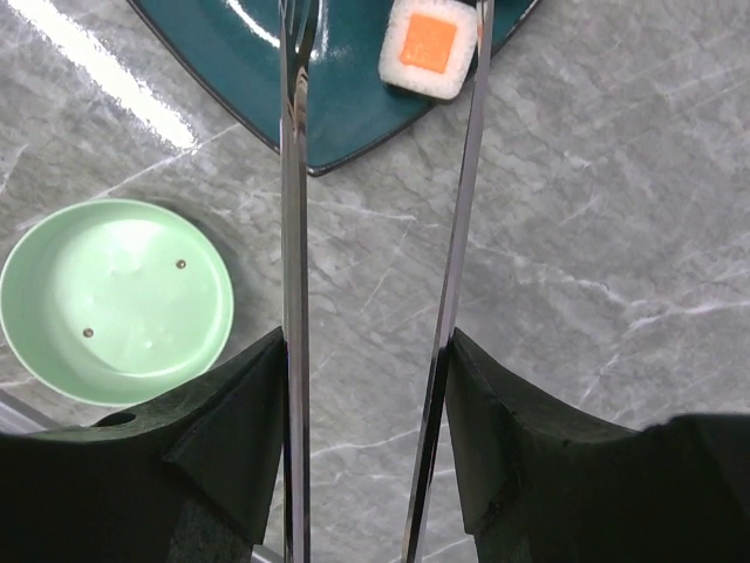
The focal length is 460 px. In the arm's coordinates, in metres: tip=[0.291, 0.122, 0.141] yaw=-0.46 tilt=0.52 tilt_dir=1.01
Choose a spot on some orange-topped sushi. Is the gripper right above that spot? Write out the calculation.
Orange-topped sushi: pixel (430, 35)
Going straight down, the gripper lands at: (363, 232)
Gap right in the picture ≈ 0.030 m
Gap up in the picture ≈ 0.099 m
Picture right, in the arm's axes = (cos(yaw), sin(yaw)) = (cos(-0.46), sin(-0.46)) = (0.896, -0.444)
Picture up, in the arm's axes = (-sin(yaw), cos(yaw)) = (0.444, 0.896)
Move = gap right · picture right + gap up · picture up = 0.030 · (0.896, -0.444) + 0.099 · (0.444, 0.896) = (0.071, 0.075) m
Target = tip + move = (0.291, 0.122) + (0.071, 0.075) = (0.362, 0.197) m
Length of the move = √(0.071² + 0.075²) = 0.103 m
Lined up (within 0.02 m)? 0.103 ≥ 0.02, so no
